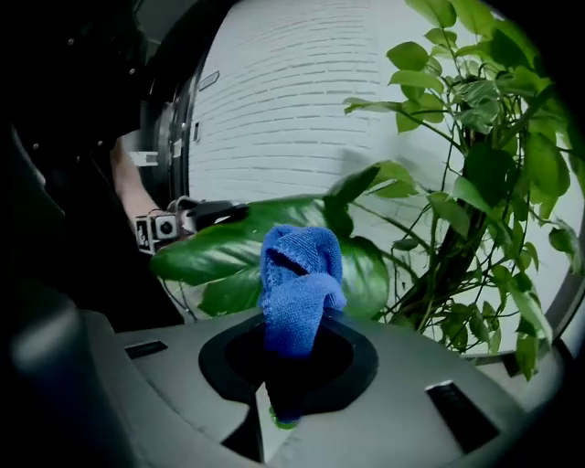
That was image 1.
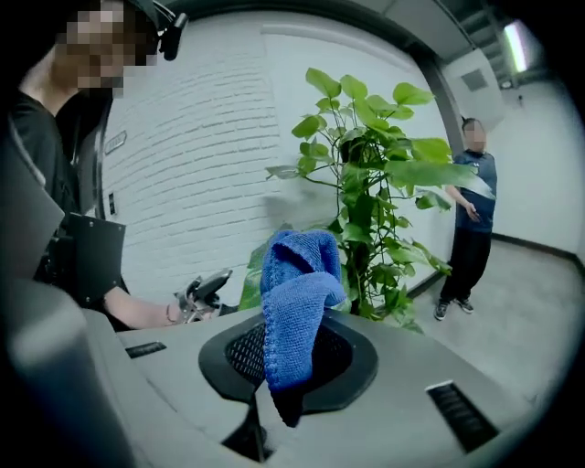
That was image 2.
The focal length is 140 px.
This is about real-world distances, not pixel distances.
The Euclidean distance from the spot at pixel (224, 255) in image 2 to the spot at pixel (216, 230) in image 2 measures 157 millimeters.
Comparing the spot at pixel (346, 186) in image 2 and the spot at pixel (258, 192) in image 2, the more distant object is the spot at pixel (258, 192) in image 2.
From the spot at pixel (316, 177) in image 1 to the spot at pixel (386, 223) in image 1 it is 382 millimeters.
